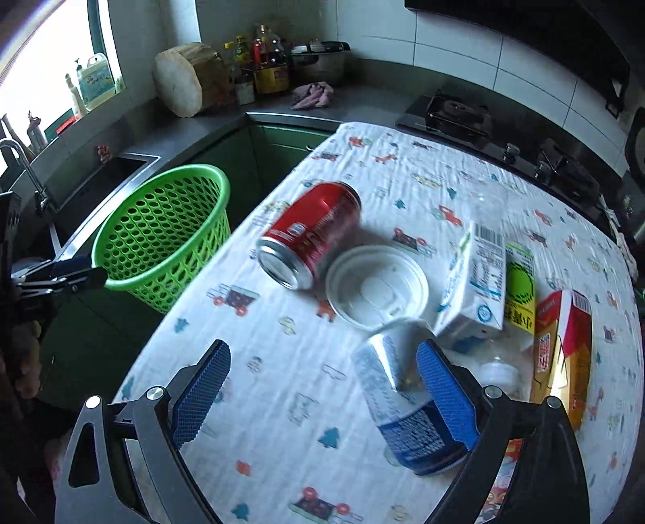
> Okay, the table at 282,350 versus the blue-and-white can at 407,406: which one's closer to the camera?
The blue-and-white can
> please estimate depth for the surface at 251,434
16.9 centimetres
> Which is the more faraway one, the surface at 410,471 or the surface at 210,360?
The surface at 410,471
> Which has the larger distance to the camera, the surface at 402,184 or the surface at 284,421?
The surface at 402,184
> Is the surface at 258,402 more than 8.8 centimetres from where the picture was taken? Yes or no?
Yes
> Measure the table at 282,350 to the blue-and-white can at 407,406, straight line.
12.2 centimetres
> What distance is the surface at 223,167 from the camera at?
65.1 centimetres
